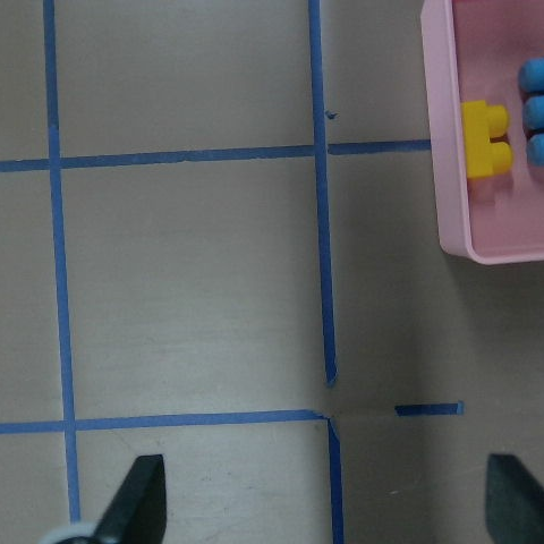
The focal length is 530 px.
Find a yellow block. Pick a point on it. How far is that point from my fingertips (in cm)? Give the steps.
Where the fingertips would meet: pixel (329, 462), depth ≈ 16.0 cm
Yellow block: pixel (485, 121), depth ≈ 43.2 cm
Ahead = object depth - fingertip depth = 43.2 - 16.0 = 27.2 cm
Right of the fingertips ≈ 14.9 cm
Down from the fingertips ≈ -18.3 cm
Straight-line distance = √(ahead² + right² + down²) = √(27.2² + 14.9² + (-18.3)²) = 36.0 cm
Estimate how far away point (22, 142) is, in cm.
47.6
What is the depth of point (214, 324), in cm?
47.4
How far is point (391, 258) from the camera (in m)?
0.47
